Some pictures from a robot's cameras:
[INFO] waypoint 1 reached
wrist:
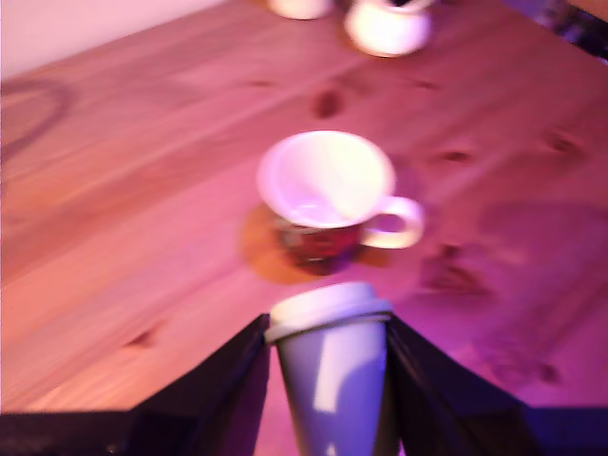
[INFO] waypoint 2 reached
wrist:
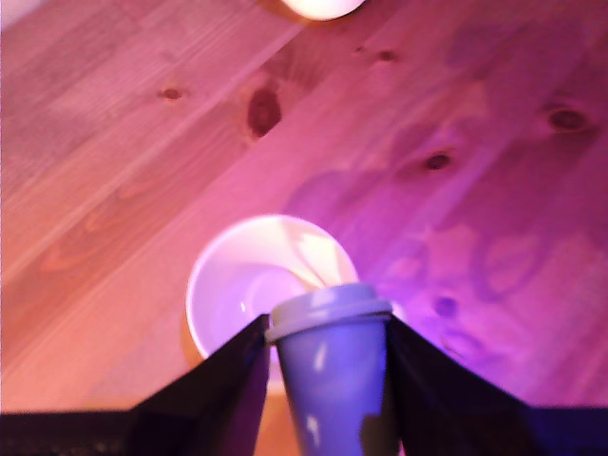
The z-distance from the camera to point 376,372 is 10 cm.
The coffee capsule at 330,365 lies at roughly 10 cm from the camera.
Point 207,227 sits 30 cm from the camera.
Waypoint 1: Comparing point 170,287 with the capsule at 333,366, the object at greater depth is point 170,287.
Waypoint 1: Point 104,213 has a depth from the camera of 35 cm.
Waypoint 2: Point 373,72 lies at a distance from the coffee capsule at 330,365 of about 30 cm.
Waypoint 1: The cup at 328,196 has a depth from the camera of 34 cm.
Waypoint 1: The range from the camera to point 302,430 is 10 cm.
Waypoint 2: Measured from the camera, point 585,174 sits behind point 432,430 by 22 cm.
